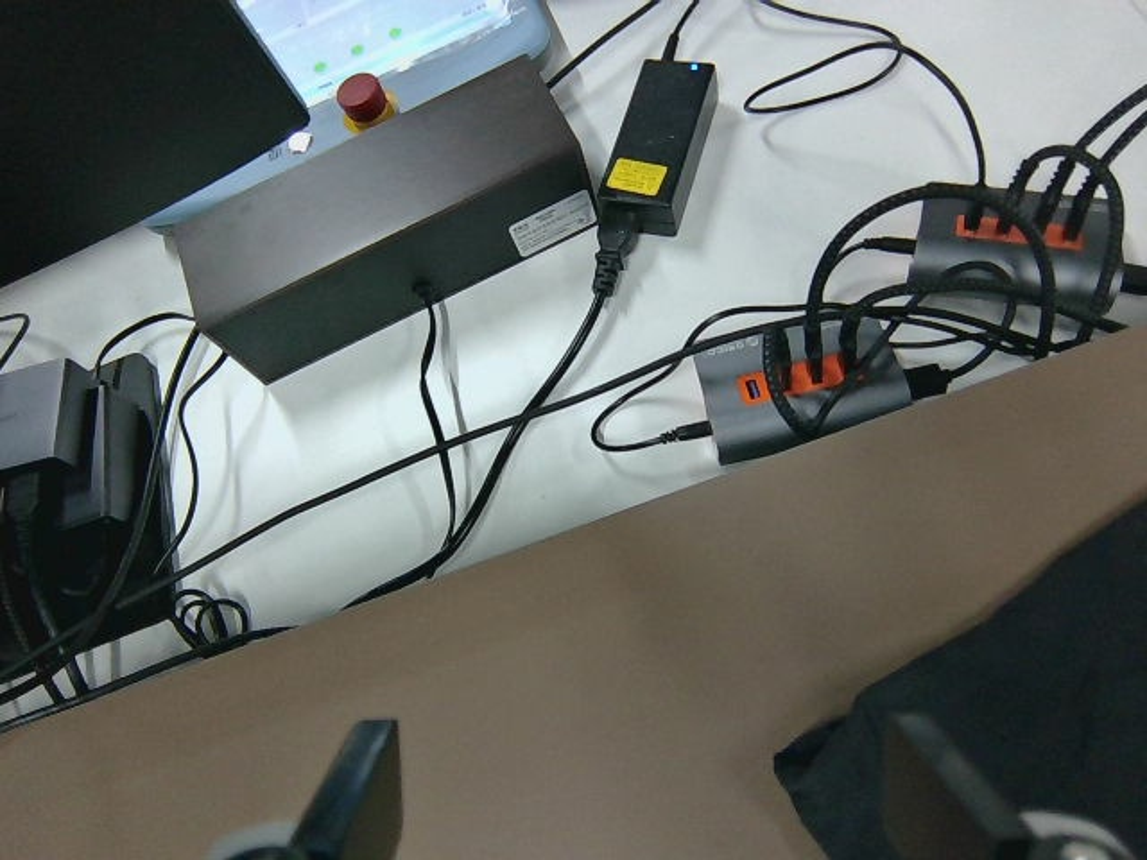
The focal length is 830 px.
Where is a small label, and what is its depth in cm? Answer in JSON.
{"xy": [570, 214], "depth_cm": 44.3}
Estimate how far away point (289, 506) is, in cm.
41.2
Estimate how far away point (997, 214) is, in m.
0.38
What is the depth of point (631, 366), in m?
0.41
